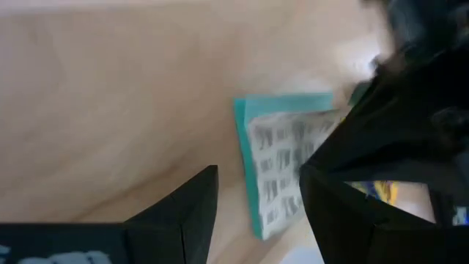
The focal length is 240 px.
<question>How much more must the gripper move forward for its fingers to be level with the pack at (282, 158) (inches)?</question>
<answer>About 1.6 inches.</answer>
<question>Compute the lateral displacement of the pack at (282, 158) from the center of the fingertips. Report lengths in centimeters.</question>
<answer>Right 1.9 centimeters.</answer>
